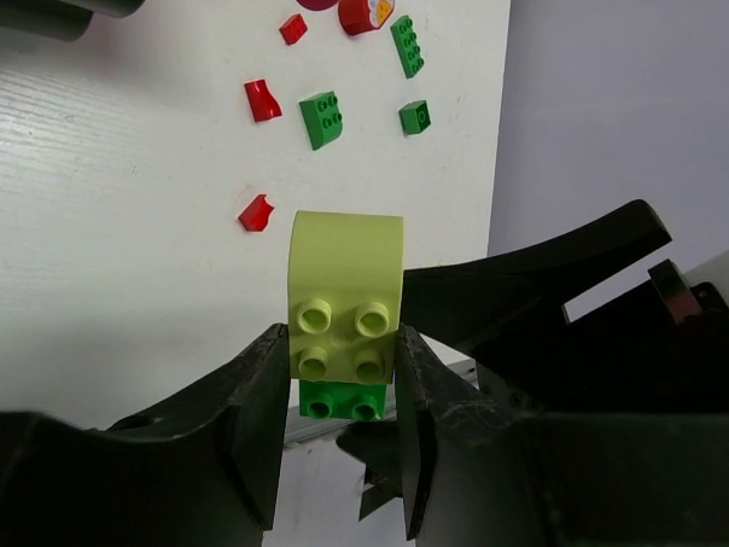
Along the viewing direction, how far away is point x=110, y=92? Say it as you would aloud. Thirty-one centimetres
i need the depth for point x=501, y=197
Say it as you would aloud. Eighty-nine centimetres
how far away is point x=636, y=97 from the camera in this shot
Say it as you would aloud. Seventy-seven centimetres
